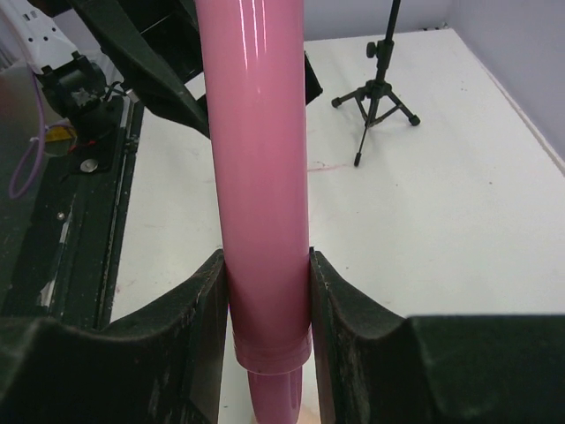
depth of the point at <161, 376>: 61 mm
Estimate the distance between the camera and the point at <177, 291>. 100 mm
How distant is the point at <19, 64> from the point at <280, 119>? 936 mm
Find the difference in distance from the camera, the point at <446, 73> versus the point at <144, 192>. 156 mm
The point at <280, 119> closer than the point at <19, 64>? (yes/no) Yes
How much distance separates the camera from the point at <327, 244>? 499 mm
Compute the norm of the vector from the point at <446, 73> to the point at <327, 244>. 486 mm
